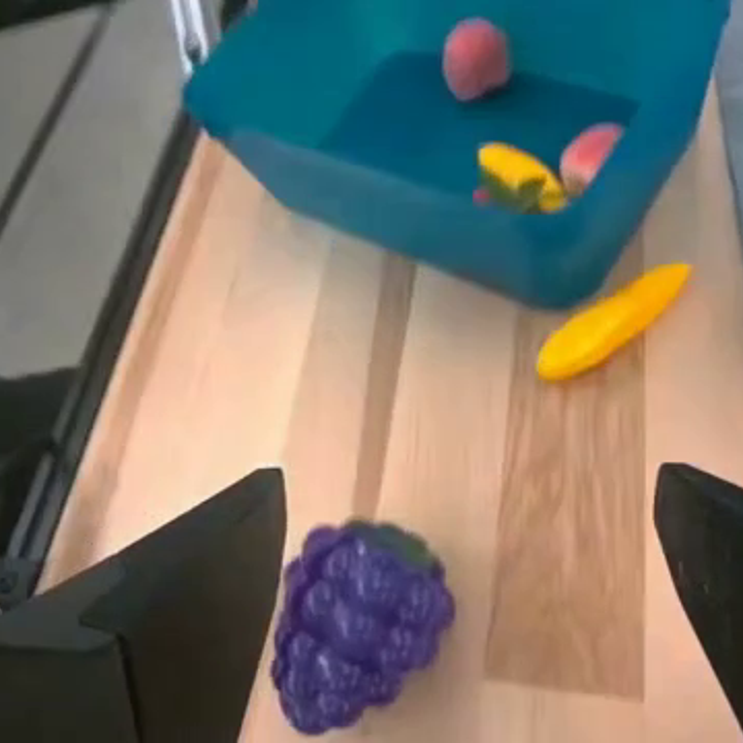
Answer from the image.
How far in front of the end effector tip, along its axis, is the teal tupperware at x=364, y=176, in cm? No need to be exact.

14

lateral/vertical alignment correction for the teal tupperware at x=364, y=176
Answer in cm. No need to be exact. Positive means left and down.

[3, -4]

